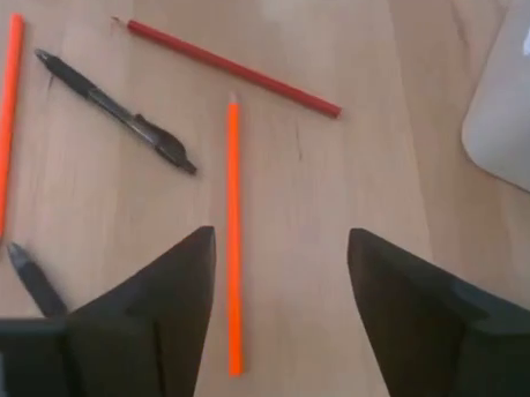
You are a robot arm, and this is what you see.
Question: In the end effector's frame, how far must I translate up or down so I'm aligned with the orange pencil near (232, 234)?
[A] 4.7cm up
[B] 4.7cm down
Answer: B

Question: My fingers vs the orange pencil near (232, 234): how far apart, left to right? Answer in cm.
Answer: 1.9cm to the left

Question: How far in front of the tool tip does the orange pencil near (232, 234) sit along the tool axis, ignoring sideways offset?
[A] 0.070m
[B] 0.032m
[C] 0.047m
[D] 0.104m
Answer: D

